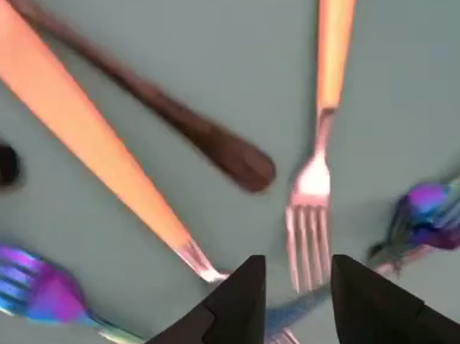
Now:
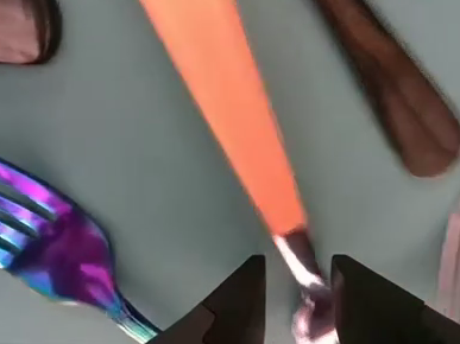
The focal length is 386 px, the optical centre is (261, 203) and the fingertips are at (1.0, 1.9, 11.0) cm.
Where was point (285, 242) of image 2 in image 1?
[184, 252]
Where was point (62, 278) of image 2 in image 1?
[51, 310]
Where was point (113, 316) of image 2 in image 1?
[93, 328]
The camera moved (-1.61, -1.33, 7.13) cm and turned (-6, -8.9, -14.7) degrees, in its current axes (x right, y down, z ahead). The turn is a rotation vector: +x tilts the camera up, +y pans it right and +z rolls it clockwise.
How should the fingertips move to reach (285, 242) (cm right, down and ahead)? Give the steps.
Same point in image 1: (184, 252)
Lens distortion: small
Without the rotation = (184, 252) rotated by (6, 8.9, 14.7) degrees = (240, 198)
Shift in x = 240 - 285 = -45 px
Pixels from centre = 240 - 261 = -21 px
Depth = (focal length · move right - pixels from centre · move ahead) / shift = (386 · (-1.61) - (-21) · 7.13) / (-45) = (-621.46 - (-149.73)) / (-45) = -471.73 / (-45) = 10.5 cm
Right of the camera = (x - centre x) · depth / focal length = (285 - 261) · 10.5 / 386 = 0.7 cm
Down from the camera = (y - centre y) · depth / focal length = (242 - 203) · 10.5 / 386 = 1.1 cm
Offset = (right, down, depth) - fingertips = (0.7, 1.1, 10.5) - (1.0, 1.9, 11.0) = (-0.3, -0.8, -0.5) cm
Between the fingers? yes
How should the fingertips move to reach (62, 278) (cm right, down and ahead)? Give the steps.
Same point in image 1: (51, 310)
Lens distortion: small
Without the rotation = (51, 310) rotated by (6, 8.9, 14.7) degrees = (112, 218)
Shift in y = 218 - 278 = -60 px
Pixels from centre = 218 - 203 = 15 px
Depth = (focal length · move down - pixels from centre · move ahead) / shift = (386 · (-1.33) - 15 · 7.13) / (-60) = (-513.38 - 106.95) / (-60) = -620.33 / (-60) = 10.3 cm
Right of the camera = (x - centre x) · depth / focal length = (62 - 261) · 10.3 / 386 = -5.3 cm
Down from the camera = (y - centre y) · depth / focal length = (278 - 203) · 10.3 / 386 = 2.0 cm
Offset = (right, down, depth) - fingertips = (-5.3, 2.0, 10.3) - (1.0, 1.9, 11.0) = (-6.3, 0.1, -0.7) cm
Between the fingers? no
